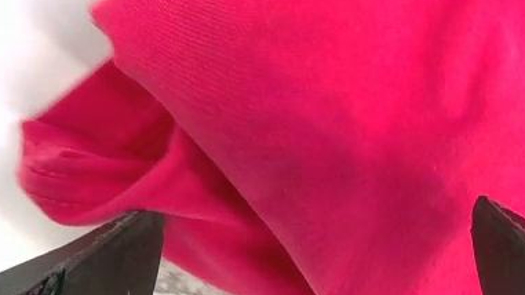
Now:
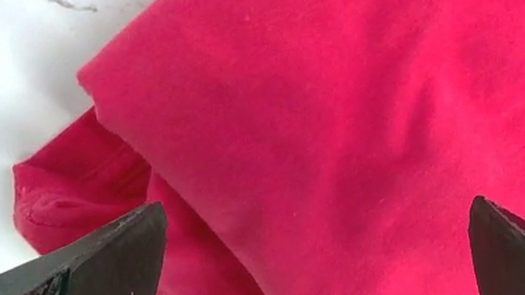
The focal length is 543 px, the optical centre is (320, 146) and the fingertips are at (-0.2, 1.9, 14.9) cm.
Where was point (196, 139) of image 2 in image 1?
[227, 89]
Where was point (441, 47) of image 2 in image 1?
out of view
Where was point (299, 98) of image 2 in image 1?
[346, 44]
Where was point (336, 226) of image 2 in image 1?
[383, 195]
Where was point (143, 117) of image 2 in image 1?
[167, 61]
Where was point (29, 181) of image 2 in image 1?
[39, 138]
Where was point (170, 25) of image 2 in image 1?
out of view
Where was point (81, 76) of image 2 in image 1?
[95, 12]
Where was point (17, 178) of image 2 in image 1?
[25, 137]
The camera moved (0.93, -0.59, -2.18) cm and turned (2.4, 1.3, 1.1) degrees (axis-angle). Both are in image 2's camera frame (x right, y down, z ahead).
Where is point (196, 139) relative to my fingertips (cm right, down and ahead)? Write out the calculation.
Same point in image 1: (227, 89)
Lens distortion: small
Corrected for the turn = (227, 89) rotated by (-2.4, -1.3, -1.1) degrees = (214, 114)
Parallax in y = 114 − 139 = -25 px
Pixels from centre = 114 − 146 = -32 px
Depth = (focal length × move down − pixels from centre × move ahead) / parallax = (543 × (-0.59) − (-32) × (-2.18)) / (-25) = (-320.37 − 69.76) / (-25) = -390.13 / (-25) = 15.6 cm
Right of the camera = (x − centre x) × depth / focal length = (196 − 320) × 15.6 / 543 = -3.6 cm
Down from the camera = (y − centre y) × depth / focal length = (139 − 146) × 15.6 / 543 = -0.2 cm
From the fingertips = (right, down, depth) − fingertips = (-3.6, -0.2, 15.6) − (-0.2, 1.9, 14.9) = (-3.4, -2.1, 0.7) cm
Is that point where the fingertips would close? no
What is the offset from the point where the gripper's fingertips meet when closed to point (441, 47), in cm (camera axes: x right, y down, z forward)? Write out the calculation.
Same point in image 1: out of view, so can't triangulate
Estimated depth ≈ 17.1 cm
Right of the camera = (x − centre x) × depth / focal length = (441 − 320) × 17.1 / 543 = 3.8 cm
Down from the camera = (y − centre y) × depth / focal length = (47 − 146) × 17.1 / 543 = -3.1 cm
From the fingertips = (right, down, depth) − fingertips = (3.8, -3.1, 17.1) − (-0.2, 1.9, 14.9) = (4.0, -5.0, 2.2) cm
Is that point where the fingertips would close? no
